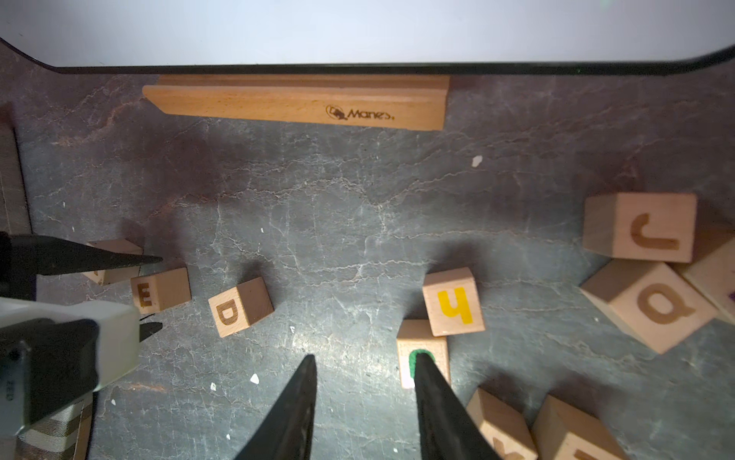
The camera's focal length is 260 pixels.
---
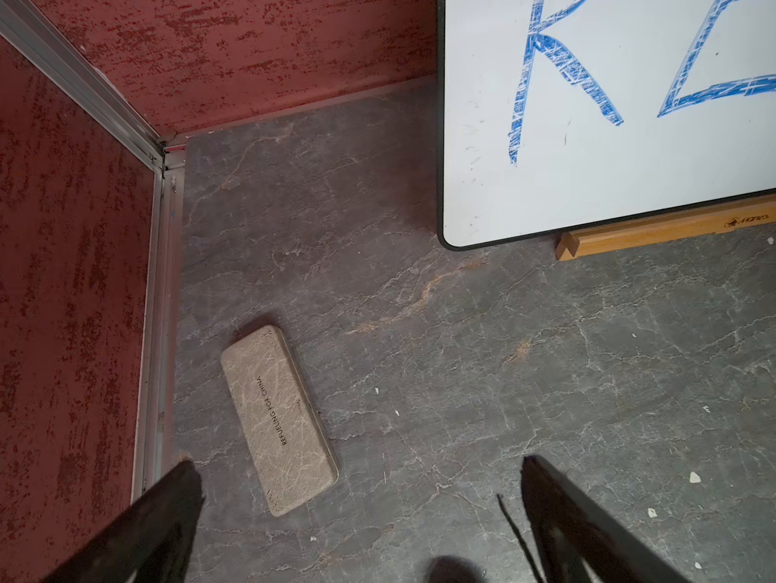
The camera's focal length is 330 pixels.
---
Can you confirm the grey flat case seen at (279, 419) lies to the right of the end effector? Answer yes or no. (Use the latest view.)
no

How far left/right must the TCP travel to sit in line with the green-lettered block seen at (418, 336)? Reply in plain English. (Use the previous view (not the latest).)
The lateral shift required before the jaws line up with the green-lettered block seen at (418, 336) is 3.2 centimeters to the right.

